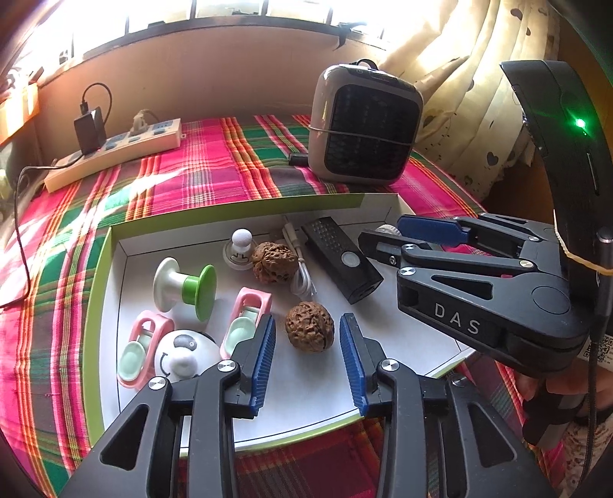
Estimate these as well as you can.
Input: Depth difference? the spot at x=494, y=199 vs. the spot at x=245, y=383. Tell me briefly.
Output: I'd say 62.4cm.
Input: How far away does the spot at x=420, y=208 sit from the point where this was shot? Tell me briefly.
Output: Maybe 25.8cm.
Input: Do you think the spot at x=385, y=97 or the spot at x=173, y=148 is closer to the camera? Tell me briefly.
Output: The spot at x=385, y=97 is in front.
